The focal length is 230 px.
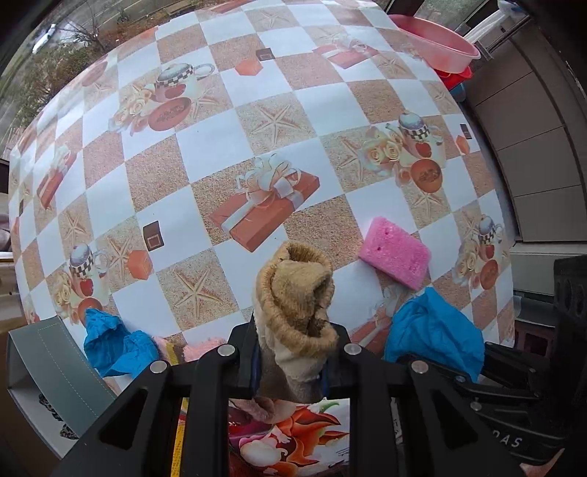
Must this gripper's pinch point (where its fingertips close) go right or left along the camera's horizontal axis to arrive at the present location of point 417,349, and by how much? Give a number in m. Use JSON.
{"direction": "right", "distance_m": 0.082}

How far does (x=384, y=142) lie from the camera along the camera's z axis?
0.690 feet

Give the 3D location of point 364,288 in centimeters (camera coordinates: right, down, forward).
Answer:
(7.3, 3.7, 20.7)

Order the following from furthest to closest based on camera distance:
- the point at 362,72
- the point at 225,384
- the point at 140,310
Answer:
the point at 362,72
the point at 140,310
the point at 225,384

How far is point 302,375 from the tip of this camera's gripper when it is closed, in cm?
6.3

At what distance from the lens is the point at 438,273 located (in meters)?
0.216

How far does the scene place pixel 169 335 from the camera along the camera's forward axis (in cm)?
18.9

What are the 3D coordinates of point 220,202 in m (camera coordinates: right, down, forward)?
(-0.061, -0.043, 0.195)

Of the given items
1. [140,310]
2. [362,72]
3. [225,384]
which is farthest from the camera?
[362,72]

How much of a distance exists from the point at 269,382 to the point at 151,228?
0.586 ft

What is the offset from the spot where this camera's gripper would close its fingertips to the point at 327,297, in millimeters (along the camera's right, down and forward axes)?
(13, -19, -57)

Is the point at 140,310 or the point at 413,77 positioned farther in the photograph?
the point at 413,77

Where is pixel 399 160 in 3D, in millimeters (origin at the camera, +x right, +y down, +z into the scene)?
(122, -99, 212)

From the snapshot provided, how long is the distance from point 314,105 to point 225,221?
0.154m

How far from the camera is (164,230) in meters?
0.189

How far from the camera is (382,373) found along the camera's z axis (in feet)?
0.206

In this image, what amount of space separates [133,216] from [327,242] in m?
0.194

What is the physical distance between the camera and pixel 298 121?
0.201 meters

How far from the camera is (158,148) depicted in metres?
0.187

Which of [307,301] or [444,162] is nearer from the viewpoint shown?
[307,301]

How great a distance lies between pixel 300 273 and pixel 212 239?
14.0cm

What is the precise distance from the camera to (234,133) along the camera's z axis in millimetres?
195

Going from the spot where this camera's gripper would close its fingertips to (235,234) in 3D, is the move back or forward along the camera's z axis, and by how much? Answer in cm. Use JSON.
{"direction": "forward", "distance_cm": 6.6}

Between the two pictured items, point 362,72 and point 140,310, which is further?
point 362,72

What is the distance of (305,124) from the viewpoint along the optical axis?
0.202m

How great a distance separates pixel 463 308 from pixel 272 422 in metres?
0.261
